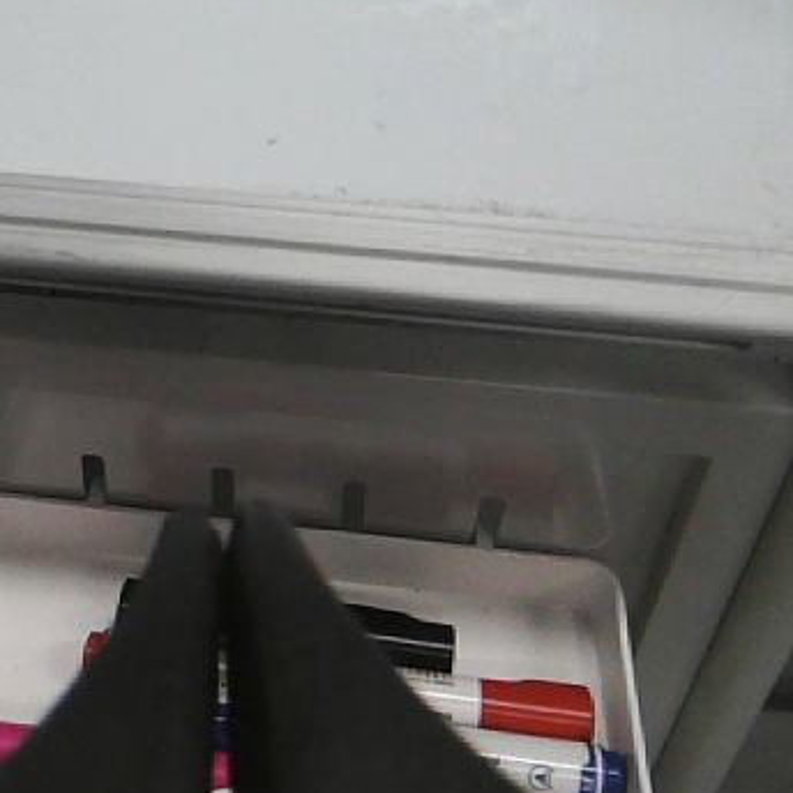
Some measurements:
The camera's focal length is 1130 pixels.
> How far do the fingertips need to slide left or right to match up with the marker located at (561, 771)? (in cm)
Right by 9 cm.
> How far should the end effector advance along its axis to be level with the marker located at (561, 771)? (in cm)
Approx. 14 cm.
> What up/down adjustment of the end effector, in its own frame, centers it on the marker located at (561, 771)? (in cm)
Down by 16 cm.
